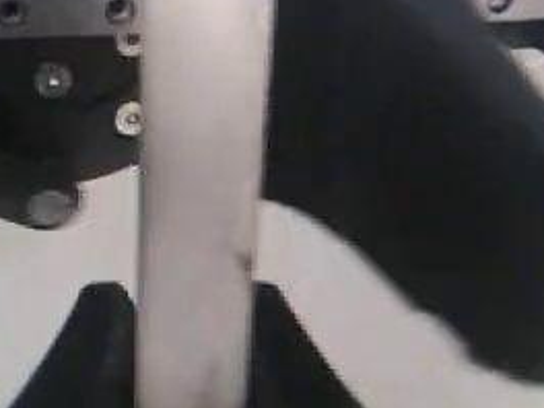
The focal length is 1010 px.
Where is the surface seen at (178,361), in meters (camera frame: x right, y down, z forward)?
(-0.008, 0.013, 0.089)

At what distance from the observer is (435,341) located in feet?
1.836

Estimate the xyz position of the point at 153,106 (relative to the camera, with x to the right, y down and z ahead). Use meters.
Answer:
(-0.010, -0.008, 0.082)

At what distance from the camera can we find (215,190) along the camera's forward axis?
0.276 ft

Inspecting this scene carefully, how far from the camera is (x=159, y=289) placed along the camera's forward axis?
0.285ft

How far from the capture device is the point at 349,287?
2.045 feet

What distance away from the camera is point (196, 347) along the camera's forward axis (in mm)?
89

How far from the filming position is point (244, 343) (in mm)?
90

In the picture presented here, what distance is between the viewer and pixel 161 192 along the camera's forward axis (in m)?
0.084

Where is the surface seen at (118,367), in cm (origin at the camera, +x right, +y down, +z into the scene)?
(-1.4, 1.5, 9.6)

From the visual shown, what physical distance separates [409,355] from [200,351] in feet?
1.575

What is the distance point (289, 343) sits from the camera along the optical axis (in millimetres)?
103

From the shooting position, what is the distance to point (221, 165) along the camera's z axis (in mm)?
84
